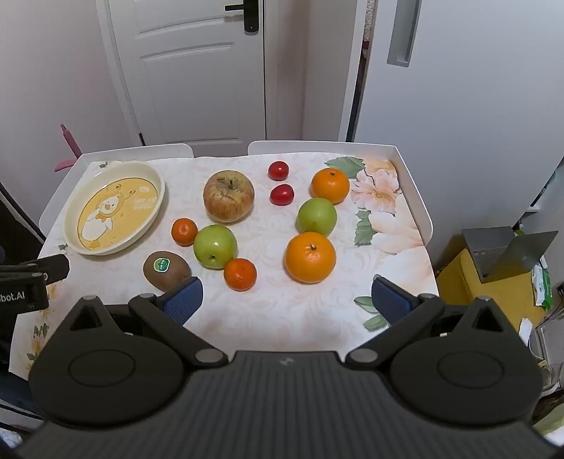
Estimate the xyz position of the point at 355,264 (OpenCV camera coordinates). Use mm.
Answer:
(91, 60, 332)

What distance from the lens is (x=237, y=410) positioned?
0.129ft

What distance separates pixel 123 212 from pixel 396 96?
53.9 cm

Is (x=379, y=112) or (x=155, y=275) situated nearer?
(x=155, y=275)

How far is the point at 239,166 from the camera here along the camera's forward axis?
451 millimetres

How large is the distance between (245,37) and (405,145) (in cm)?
90.7

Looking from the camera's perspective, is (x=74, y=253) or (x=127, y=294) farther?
(x=74, y=253)

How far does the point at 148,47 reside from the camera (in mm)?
950

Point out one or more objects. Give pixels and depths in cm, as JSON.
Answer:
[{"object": "red-yellow apple", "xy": [228, 195], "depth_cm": 33.3}, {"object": "brown kiwi", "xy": [165, 269], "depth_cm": 28.1}, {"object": "table", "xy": [282, 318], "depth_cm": 28.6}]

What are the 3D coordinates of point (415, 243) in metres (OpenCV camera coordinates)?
(0.188, 0.036, 0.348)

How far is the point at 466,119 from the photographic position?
0.47 metres

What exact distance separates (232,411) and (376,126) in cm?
55.1

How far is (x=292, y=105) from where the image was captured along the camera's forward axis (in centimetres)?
127.3

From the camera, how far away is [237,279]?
0.953 feet

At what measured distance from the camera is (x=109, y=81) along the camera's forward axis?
1005 millimetres

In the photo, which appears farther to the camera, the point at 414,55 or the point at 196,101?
the point at 196,101

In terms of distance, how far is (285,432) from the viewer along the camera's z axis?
3.4 cm

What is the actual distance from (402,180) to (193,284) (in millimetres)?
403
